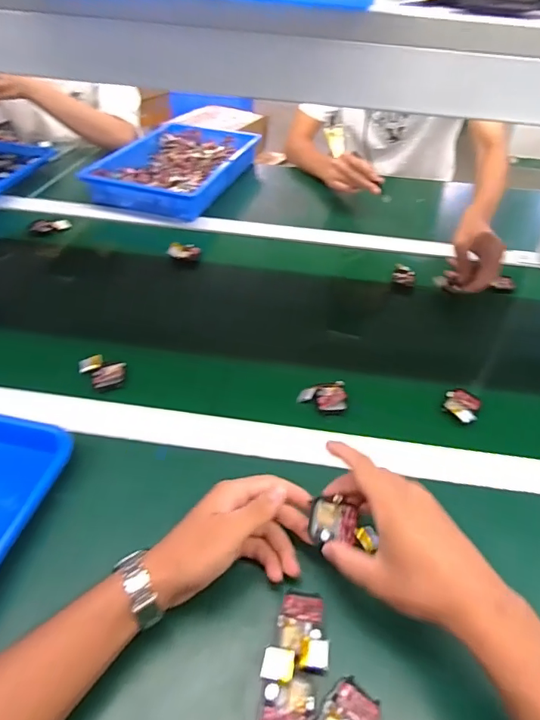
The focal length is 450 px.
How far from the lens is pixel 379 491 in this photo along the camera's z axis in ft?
1.17

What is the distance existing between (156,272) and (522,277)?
86.7 cm

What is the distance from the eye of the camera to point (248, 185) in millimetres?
964

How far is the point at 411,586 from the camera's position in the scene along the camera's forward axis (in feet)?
1.10

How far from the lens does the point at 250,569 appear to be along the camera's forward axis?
0.43 meters

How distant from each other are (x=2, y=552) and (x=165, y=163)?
704mm

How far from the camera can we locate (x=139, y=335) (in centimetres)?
119.5

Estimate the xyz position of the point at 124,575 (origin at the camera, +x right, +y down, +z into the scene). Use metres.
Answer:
(-0.106, 0.153, 0.380)

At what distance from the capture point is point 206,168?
867mm

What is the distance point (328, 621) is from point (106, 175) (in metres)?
0.82

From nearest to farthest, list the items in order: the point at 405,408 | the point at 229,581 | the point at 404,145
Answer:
the point at 229,581 < the point at 405,408 < the point at 404,145

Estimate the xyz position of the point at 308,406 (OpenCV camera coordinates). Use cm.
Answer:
(5.0, 4.8, 55.6)

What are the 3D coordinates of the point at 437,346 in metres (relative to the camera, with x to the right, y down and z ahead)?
(0.315, -0.034, 0.814)

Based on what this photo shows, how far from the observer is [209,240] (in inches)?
36.13

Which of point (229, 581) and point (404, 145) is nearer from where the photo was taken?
point (229, 581)

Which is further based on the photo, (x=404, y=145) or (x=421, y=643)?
(x=404, y=145)

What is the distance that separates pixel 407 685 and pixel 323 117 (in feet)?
3.42

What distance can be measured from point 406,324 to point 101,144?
769 millimetres

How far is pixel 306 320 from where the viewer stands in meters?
0.86

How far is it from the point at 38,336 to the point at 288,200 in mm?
602

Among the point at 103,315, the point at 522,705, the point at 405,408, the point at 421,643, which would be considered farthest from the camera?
the point at 103,315

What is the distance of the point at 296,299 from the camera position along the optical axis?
85.3cm

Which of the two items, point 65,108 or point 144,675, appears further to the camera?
point 65,108
